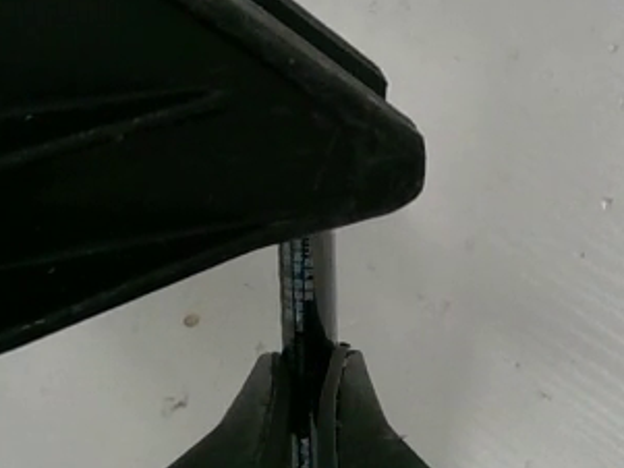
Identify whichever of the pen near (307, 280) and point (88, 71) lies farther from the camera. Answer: pen near (307, 280)
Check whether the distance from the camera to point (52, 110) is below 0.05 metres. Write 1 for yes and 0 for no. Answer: 0
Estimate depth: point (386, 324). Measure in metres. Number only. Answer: 0.228
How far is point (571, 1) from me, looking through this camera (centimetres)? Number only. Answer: 20.9
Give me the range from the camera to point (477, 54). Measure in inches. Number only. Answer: 8.6
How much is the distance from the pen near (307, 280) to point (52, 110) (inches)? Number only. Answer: 2.1
